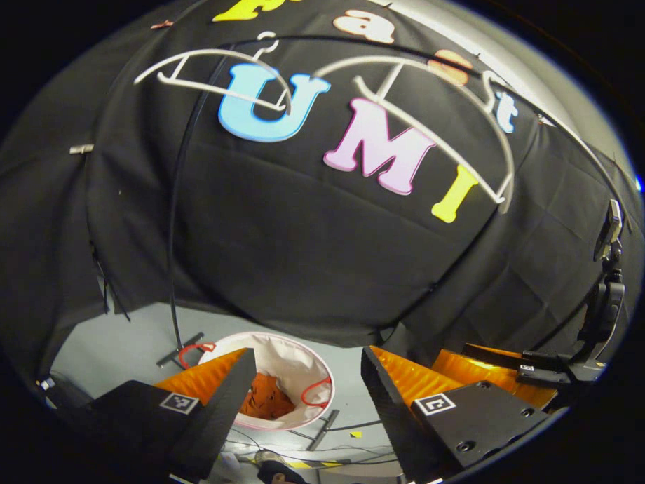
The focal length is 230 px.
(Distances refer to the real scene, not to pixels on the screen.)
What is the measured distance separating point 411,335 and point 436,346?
0.638ft

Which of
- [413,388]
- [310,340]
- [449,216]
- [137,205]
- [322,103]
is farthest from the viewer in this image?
[310,340]

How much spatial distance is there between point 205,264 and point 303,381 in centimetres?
66.1

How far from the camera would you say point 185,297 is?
3.135 feet

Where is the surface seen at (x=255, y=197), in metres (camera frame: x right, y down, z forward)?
(-0.229, -0.176, 0.735)

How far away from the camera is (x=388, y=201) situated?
0.802 meters

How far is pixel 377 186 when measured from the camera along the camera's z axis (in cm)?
76.6

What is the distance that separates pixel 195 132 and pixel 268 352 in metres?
0.880

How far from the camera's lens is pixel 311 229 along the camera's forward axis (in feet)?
2.724

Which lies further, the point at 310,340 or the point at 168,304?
the point at 310,340

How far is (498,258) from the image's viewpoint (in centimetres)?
85.9

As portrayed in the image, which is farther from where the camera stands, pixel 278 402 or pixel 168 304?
pixel 168 304

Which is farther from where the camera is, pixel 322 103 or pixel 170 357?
pixel 170 357

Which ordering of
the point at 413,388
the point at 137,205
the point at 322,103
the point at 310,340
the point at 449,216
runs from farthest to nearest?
the point at 310,340 → the point at 449,216 → the point at 137,205 → the point at 322,103 → the point at 413,388

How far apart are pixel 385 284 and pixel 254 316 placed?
2.272 ft

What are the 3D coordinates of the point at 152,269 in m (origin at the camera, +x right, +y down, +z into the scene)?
(-0.803, 0.141, 0.835)

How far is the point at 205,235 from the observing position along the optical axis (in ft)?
2.579

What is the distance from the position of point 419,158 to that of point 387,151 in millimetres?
133

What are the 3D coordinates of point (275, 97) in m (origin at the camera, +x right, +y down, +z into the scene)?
(-0.136, -0.514, 0.552)

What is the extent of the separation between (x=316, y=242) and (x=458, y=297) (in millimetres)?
814

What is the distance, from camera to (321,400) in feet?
1.599

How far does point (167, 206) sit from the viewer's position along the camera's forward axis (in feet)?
2.284

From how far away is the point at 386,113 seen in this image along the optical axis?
618 mm
